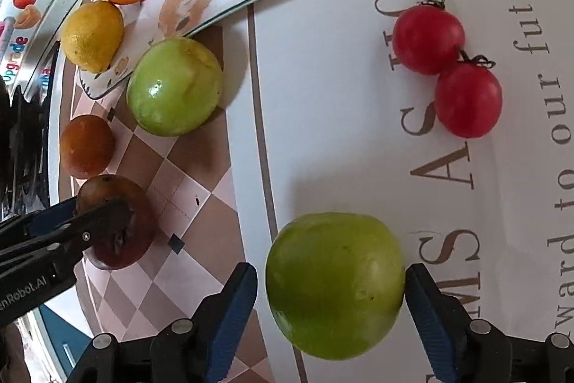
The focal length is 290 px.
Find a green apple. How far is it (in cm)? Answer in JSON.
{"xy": [335, 272], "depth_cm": 9.5}
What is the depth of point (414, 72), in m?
0.124
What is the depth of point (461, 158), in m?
0.120
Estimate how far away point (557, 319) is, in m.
0.105
